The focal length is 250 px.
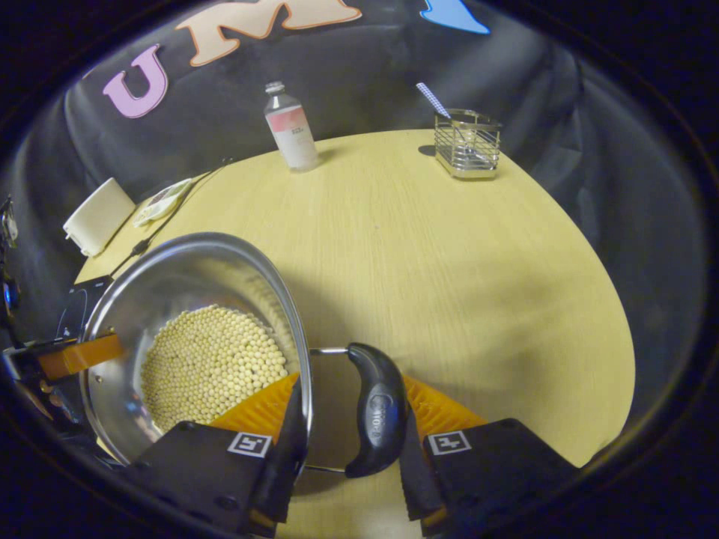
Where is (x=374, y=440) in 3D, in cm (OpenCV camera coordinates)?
(0.7, 7.8, 7.4)

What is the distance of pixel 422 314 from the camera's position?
0.636 feet

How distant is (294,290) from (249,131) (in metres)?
0.500

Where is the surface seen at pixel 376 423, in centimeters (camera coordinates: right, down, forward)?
(0.8, 7.2, 8.0)

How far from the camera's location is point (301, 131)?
0.325 meters

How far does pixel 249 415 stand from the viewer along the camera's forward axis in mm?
78

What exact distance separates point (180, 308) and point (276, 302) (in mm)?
145

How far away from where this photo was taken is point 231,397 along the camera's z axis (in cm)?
15.0

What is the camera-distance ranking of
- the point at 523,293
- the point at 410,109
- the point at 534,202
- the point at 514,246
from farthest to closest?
the point at 410,109 → the point at 534,202 → the point at 514,246 → the point at 523,293

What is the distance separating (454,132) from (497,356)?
11.78 inches

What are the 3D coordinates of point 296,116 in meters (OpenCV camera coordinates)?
(-0.095, -0.277, 0.299)

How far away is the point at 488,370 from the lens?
15.3 centimetres

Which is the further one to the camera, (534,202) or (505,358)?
(534,202)

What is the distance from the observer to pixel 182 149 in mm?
441

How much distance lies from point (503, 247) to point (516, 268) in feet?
0.104

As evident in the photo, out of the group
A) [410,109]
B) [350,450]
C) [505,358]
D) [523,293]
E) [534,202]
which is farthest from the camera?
[410,109]

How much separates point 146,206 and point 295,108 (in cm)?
49.6

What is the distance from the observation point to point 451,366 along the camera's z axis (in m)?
0.161

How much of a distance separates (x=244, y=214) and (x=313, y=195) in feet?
0.367

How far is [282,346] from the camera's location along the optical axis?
0.172 m

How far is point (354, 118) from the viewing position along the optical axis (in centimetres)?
44.7

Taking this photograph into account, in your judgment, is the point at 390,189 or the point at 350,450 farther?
the point at 390,189

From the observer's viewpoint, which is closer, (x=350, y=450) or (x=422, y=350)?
(x=350, y=450)
